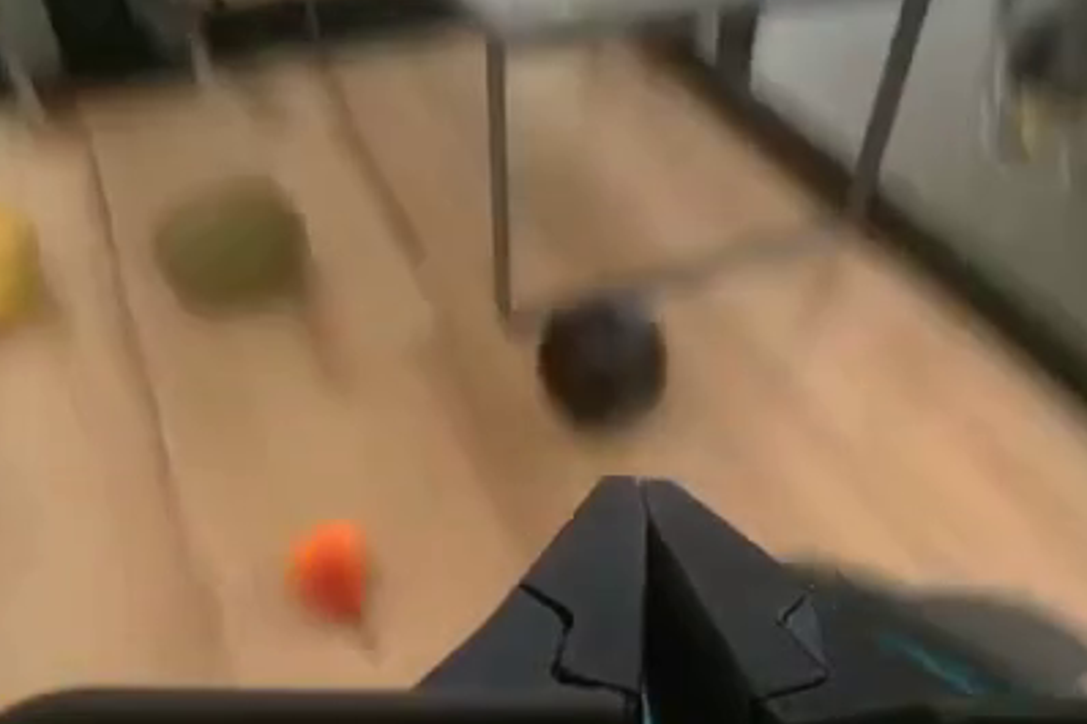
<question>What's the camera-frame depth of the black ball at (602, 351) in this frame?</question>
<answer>approximately 368 millimetres</answer>
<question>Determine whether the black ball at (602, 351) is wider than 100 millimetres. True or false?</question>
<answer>false</answer>
